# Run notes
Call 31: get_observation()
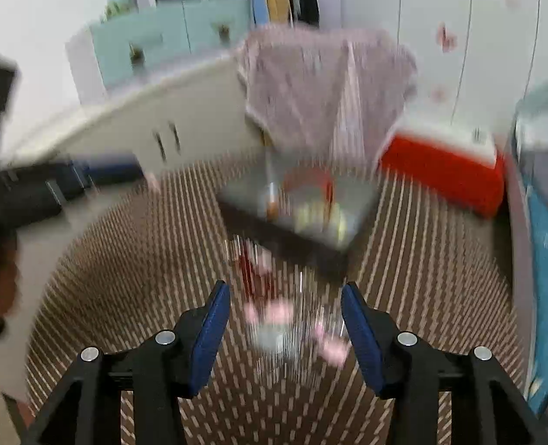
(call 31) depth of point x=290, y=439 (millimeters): 152
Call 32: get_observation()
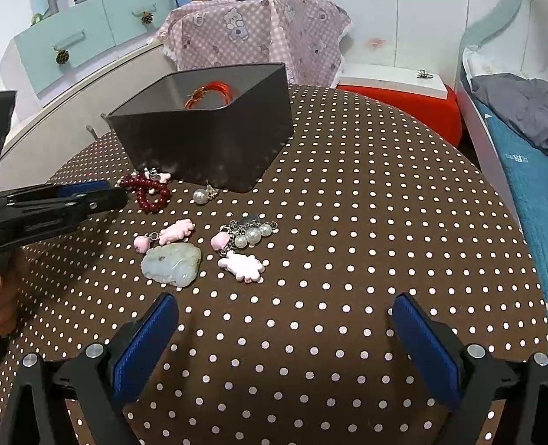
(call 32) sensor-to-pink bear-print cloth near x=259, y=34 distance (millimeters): 745
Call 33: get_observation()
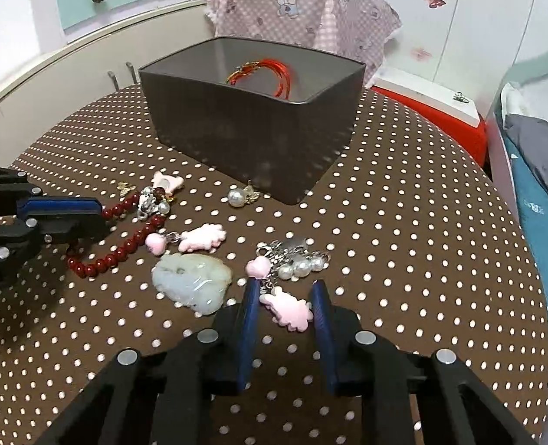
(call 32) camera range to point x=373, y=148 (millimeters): 208
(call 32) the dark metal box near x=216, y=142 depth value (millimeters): 166
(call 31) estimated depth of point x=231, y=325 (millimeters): 231
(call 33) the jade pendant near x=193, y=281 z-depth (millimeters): 125
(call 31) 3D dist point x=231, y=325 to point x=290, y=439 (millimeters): 116
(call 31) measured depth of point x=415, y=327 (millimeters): 205
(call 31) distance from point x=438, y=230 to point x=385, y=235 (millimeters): 70
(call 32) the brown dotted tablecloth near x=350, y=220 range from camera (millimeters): 163
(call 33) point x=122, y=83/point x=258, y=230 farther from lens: point x=122, y=83
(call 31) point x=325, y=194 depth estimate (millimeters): 306
